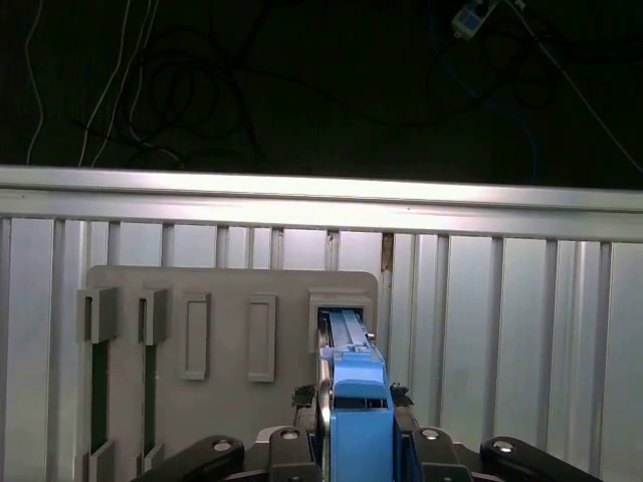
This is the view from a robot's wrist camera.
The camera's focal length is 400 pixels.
Input: Depth of the spot at (x=195, y=199) from the viewer?
Output: It's roughly 289 mm from the lens.
Input: Camera distance of the spot at (x=76, y=32)?
Output: Depth: 1138 mm.
Input: How far back from the lens is the spot at (x=325, y=314)?
Output: 240 mm, roughly.
Input: How far away does the spot at (x=622, y=202) sit from the point where this was shot?
Output: 285 mm.
